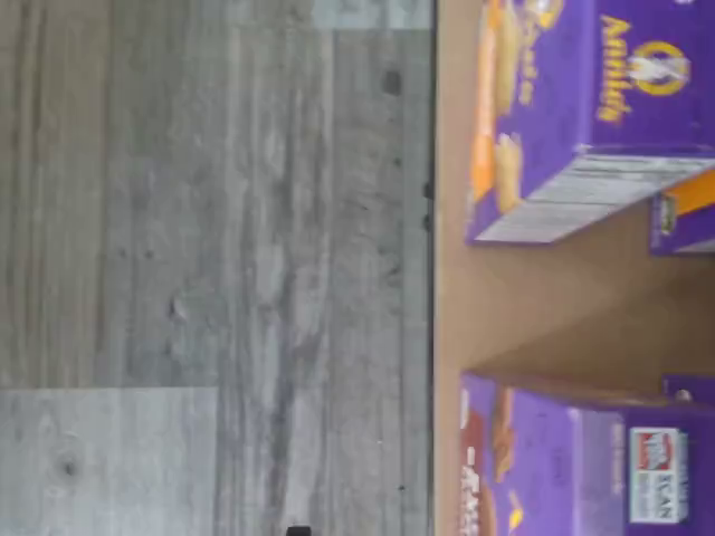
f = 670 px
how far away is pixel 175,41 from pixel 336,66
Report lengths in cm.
I'd say 11.3 cm.
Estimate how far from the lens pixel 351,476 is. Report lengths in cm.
The camera is 44.6 cm from pixel 351,476.
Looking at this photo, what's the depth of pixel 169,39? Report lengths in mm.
470 mm.
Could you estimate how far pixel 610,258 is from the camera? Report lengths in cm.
Roughly 39.0 cm.
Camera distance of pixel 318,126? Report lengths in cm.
Maybe 46.7 cm.
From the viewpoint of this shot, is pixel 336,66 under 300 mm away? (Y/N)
N
